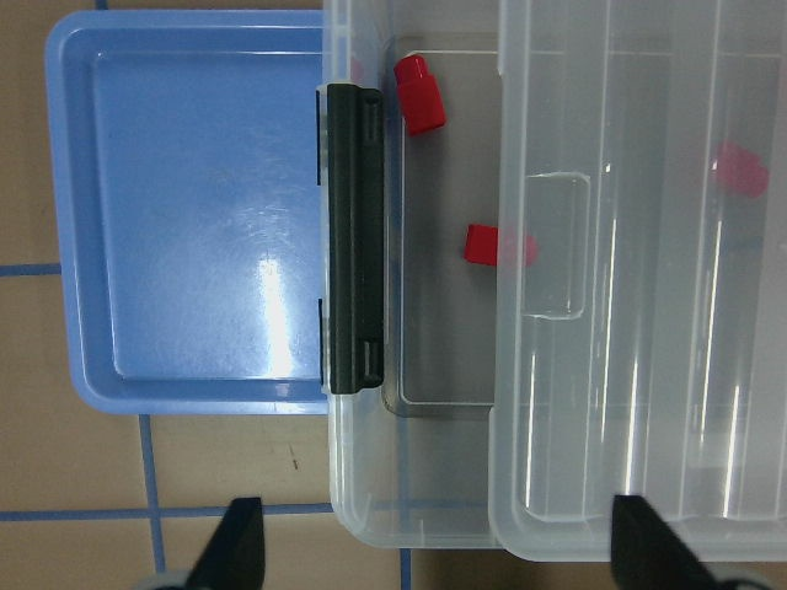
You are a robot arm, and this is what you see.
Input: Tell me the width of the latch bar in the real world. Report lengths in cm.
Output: Approx. 3.2 centimeters.
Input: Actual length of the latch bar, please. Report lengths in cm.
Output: Approx. 17.7 centimeters.
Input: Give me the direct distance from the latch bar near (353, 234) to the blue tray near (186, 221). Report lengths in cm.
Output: Approx. 23.3 centimeters.
